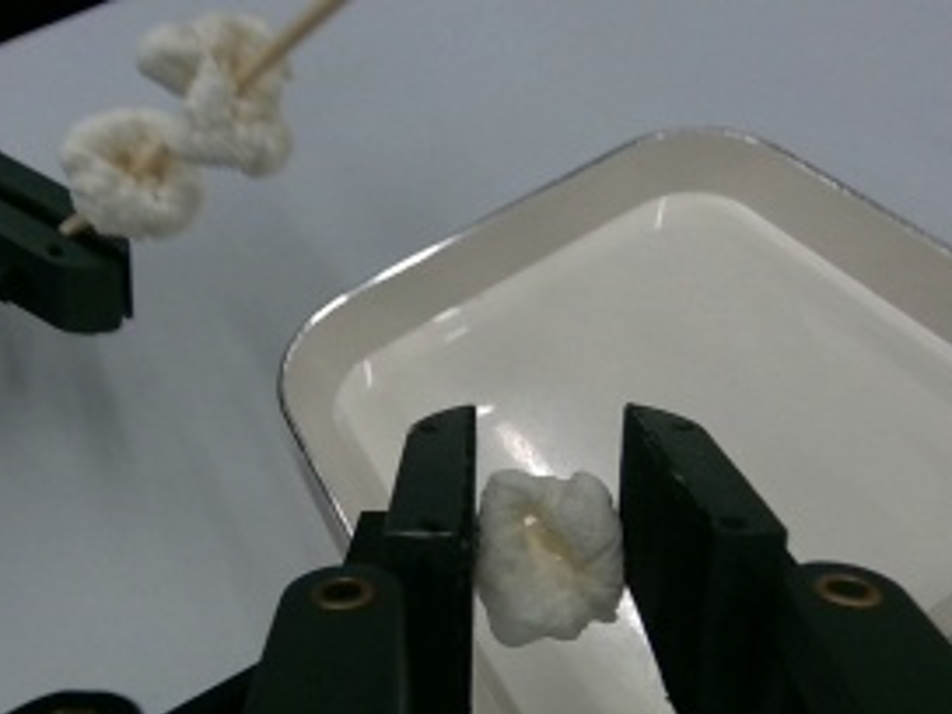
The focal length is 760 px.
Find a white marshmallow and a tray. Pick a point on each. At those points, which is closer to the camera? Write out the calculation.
White marshmallow: pixel (551, 568), depth ~ 8.4 cm
Tray: pixel (694, 285), depth ~ 20.6 cm
Depths: 8.4 < 20.6
Answer: white marshmallow
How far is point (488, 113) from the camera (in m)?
0.281
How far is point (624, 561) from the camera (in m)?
0.091
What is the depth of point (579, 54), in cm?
29.4
